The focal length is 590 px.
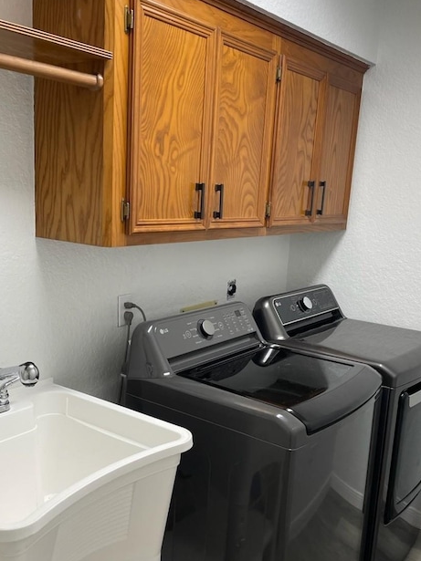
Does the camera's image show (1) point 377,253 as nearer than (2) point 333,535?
No

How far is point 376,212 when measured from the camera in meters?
2.73

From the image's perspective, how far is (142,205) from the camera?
5.28 ft

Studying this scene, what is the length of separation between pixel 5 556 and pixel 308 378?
112 cm

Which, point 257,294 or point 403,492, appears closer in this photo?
point 403,492

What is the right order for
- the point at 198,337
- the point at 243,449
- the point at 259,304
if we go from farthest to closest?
the point at 259,304 → the point at 198,337 → the point at 243,449

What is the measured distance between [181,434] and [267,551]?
0.45m

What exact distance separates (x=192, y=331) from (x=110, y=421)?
50 centimetres

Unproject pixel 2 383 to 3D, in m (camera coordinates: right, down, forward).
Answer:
(-0.58, 0.29, 1.62)

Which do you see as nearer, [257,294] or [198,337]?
[198,337]

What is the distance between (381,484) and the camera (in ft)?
6.94

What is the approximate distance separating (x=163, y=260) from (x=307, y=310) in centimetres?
73

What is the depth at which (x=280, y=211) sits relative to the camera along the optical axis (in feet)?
7.26

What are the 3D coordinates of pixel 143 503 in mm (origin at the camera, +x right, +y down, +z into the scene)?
(-161, 540, 1401)

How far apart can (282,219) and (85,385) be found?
941 mm

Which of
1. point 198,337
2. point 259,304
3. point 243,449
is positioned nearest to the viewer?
point 243,449

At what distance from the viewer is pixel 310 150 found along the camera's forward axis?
235cm

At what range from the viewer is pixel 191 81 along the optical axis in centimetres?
170

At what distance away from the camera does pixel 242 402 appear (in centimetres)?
164

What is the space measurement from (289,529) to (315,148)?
145cm

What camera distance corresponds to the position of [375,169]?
107 inches

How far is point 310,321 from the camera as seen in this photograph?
2549 mm

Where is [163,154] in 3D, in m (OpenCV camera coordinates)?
(-0.13, -0.35, 1.65)
